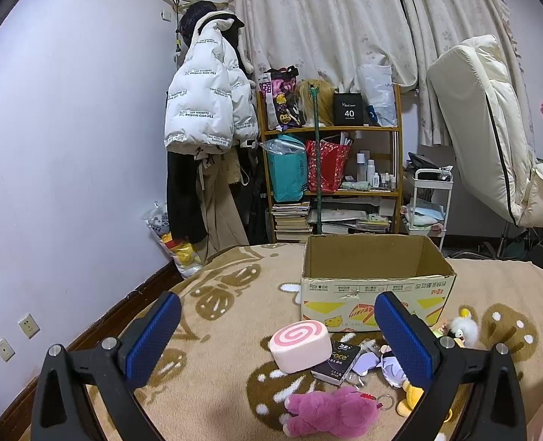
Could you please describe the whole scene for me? This is a room with pale walls, where a tan covering with brown patterns is spread out and holds an open cardboard box and several soft toys. Behind it are a wooden shelving unit full of bags, bottles and papers, some hanging clothes, and light curtains. Blue-and-black gripper fingers reach in from the bottom left and right.
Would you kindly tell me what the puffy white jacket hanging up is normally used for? Keeping warm in cold weather.
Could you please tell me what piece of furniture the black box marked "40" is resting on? The black box marked "40" is on the wooden shelving unit.
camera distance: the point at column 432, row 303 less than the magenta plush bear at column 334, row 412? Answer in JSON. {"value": false}
